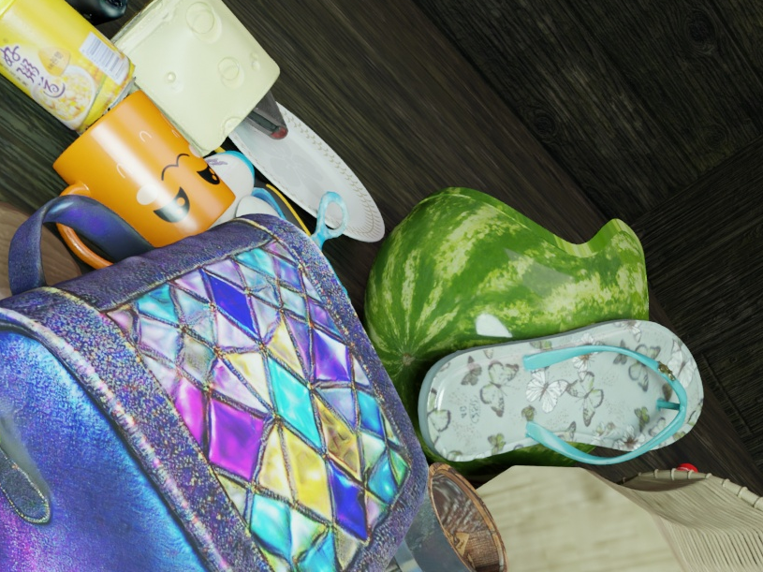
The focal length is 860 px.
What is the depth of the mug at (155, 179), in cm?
56.5
